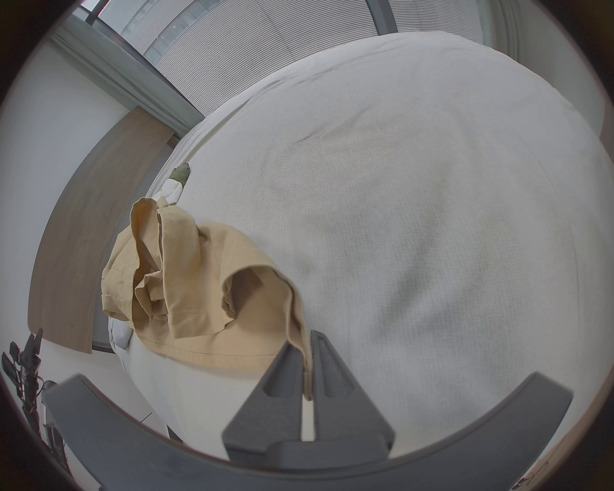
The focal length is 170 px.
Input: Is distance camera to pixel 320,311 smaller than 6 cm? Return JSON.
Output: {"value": false}
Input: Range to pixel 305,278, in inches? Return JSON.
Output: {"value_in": 5.3}
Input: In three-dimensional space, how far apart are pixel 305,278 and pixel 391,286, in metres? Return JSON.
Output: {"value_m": 0.066}
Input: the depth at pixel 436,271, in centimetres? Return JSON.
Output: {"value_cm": 9.1}
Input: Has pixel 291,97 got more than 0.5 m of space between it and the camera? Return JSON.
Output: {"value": false}
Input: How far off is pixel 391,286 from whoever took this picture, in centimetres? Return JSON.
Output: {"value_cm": 10.2}
